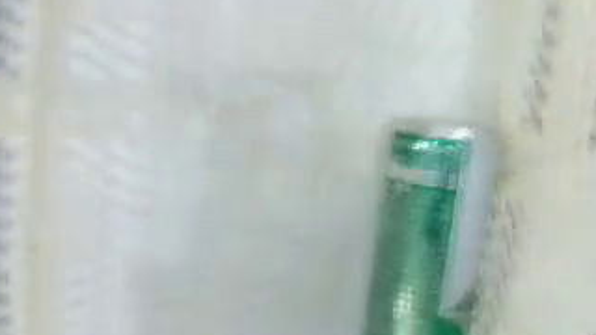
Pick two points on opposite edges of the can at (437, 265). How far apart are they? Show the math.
Physical span ≈ 4.9 cm
Opposite edges: (373, 256), (478, 271)
Span in the image = √((478 - 373)² + (271 - 256)²) = 106 px
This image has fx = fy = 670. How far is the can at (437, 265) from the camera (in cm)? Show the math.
Depth = focal length × physical span / span in the image = 670 × 4.9 / 106 = 31.0 cm
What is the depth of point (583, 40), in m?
0.222
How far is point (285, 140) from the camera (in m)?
0.327
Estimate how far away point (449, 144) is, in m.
0.289
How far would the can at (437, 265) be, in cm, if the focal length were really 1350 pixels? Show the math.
Depth = focal length × physical span / span in the image = 1350 × 4.9 / 106 = 62.4 cm
